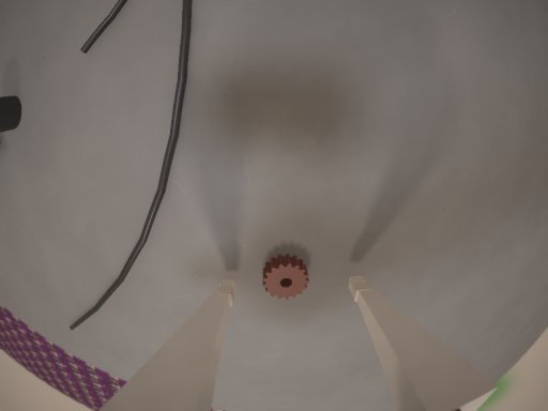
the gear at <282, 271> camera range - 128 mm
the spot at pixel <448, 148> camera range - 117 mm
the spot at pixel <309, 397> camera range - 209 mm
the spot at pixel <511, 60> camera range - 92 mm
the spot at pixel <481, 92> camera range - 103 mm
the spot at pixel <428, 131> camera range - 113 mm
